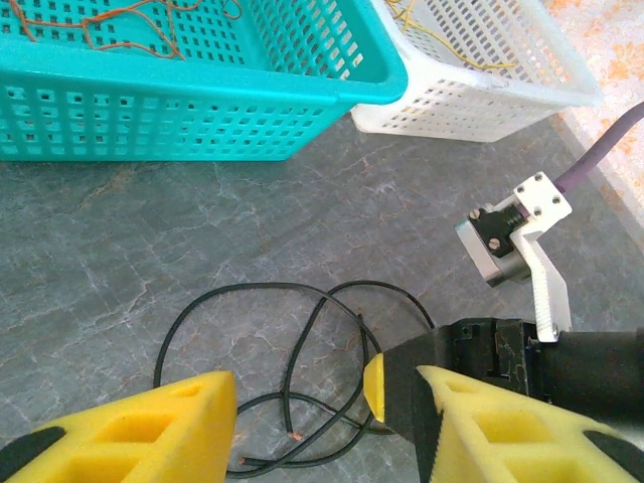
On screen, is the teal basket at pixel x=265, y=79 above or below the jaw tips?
above
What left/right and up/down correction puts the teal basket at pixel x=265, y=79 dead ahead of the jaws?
left 27 mm, up 60 mm
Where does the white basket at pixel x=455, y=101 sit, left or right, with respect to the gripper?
right
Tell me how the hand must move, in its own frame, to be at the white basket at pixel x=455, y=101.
right 106 mm, up 36 mm, forward 268 mm
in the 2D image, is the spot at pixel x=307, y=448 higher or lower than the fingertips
lower
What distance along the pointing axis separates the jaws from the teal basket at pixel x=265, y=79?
roughly 128 mm
